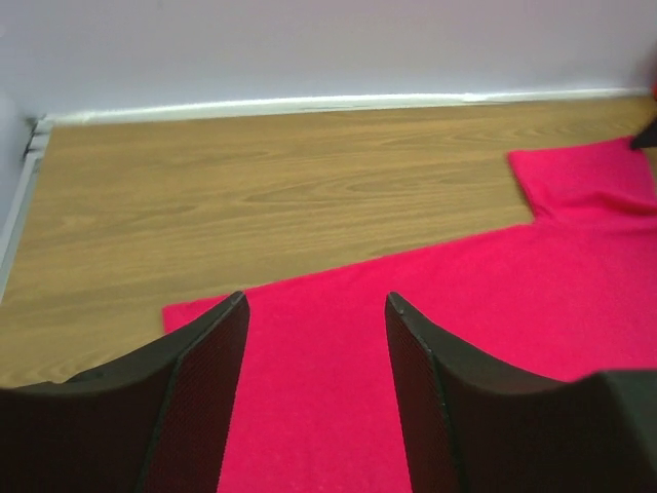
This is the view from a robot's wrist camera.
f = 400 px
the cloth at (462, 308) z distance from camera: 40.0 cm
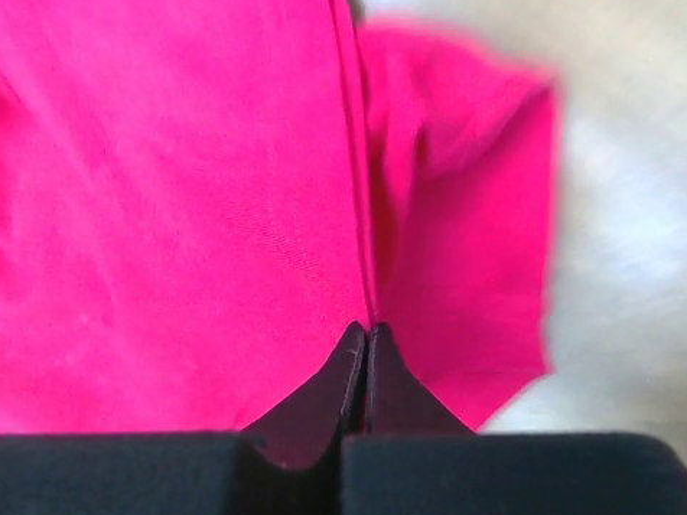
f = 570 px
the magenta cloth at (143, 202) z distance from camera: 20.6 cm
